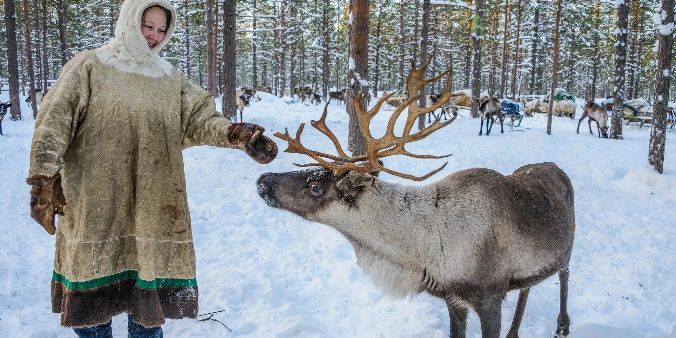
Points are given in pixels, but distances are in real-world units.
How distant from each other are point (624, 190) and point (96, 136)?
8144mm

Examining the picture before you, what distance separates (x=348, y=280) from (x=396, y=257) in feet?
4.97

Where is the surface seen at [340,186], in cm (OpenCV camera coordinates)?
(2, 11, 243)

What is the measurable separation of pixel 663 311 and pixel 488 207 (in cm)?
245

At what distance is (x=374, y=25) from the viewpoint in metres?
28.3

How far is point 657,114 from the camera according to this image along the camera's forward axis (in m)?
7.62

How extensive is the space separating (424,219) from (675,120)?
17759mm

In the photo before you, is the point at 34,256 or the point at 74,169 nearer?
the point at 74,169

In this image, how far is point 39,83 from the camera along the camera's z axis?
2531 centimetres

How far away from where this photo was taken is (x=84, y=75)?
177 centimetres

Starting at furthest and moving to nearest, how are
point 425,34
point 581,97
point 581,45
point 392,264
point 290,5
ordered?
1. point 581,97
2. point 581,45
3. point 290,5
4. point 425,34
5. point 392,264

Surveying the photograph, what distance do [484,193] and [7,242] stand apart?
472 centimetres

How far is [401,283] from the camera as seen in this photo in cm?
246

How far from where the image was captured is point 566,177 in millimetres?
3340

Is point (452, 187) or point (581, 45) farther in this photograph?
point (581, 45)

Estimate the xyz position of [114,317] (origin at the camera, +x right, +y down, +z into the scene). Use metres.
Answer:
(-1.67, 1.11, 2.92)

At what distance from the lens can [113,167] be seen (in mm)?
1824

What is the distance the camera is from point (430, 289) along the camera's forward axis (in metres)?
2.41

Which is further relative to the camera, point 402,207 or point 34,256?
point 34,256

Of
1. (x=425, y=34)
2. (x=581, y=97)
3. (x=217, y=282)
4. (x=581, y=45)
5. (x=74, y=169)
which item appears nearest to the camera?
(x=74, y=169)

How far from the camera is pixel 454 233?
233cm

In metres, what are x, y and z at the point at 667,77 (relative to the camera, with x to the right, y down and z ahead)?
(6.34, -1.75, 7.50)

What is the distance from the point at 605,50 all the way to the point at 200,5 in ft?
110
